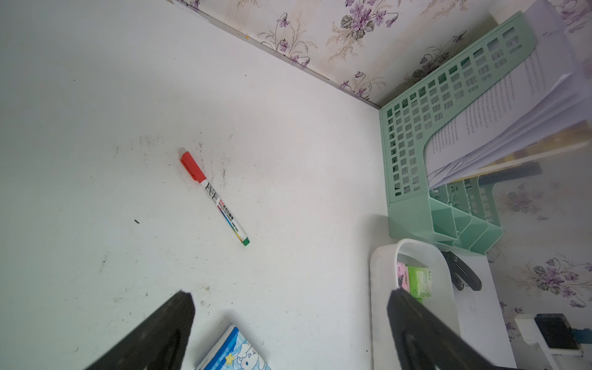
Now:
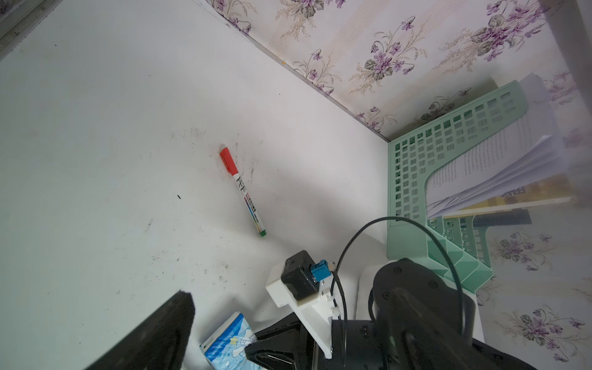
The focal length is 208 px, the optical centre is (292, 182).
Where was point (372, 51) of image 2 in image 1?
[347, 4]
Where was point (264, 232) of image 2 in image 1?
[246, 241]
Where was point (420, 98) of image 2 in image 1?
[409, 52]
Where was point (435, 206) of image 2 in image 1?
[436, 174]
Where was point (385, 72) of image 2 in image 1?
[365, 28]
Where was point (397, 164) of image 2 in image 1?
[391, 132]
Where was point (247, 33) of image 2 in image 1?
[197, 8]
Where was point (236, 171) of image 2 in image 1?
[203, 177]
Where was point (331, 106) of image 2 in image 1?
[310, 79]
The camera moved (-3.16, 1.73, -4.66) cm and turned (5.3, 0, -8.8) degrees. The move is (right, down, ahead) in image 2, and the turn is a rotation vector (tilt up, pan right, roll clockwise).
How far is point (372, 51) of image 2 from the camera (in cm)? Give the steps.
In image 1: (347, 4)
Lens distortion: small, but non-square pixels can throw off triangulation
Depth by eye: about 45.8 cm
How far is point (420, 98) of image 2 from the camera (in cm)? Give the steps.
In image 1: (409, 52)
Lens distortion: small, but non-square pixels can throw off triangulation
Depth by eye: about 53.7 cm
